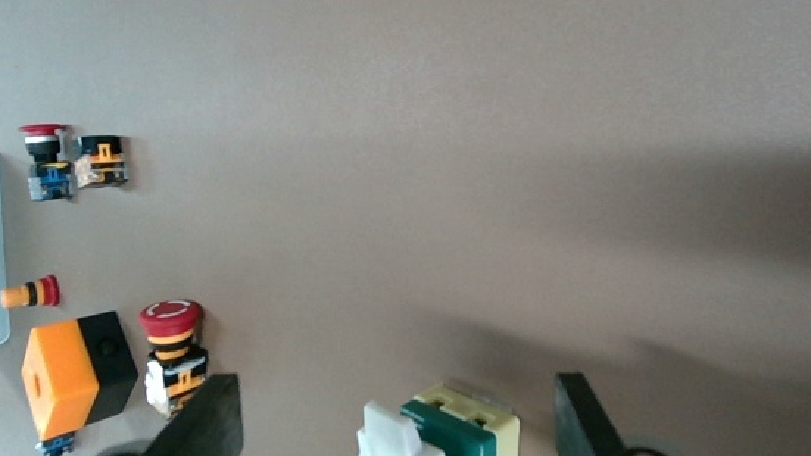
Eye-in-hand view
Does reaching the white lever with the camera take a longer move than reaching the red button seen at (175, 350)?
no
If this picture were rotated 180 degrees, would the red button seen at (175, 350) end up to the right or left of the white lever?
right
Flicking between left and right images of a stereo camera here, which would appear to jump less: the red button seen at (175, 350) or the white lever?
the red button
Would a right-to-left scan of this photo reach the white lever before the red button seen at (175, 350)?
yes
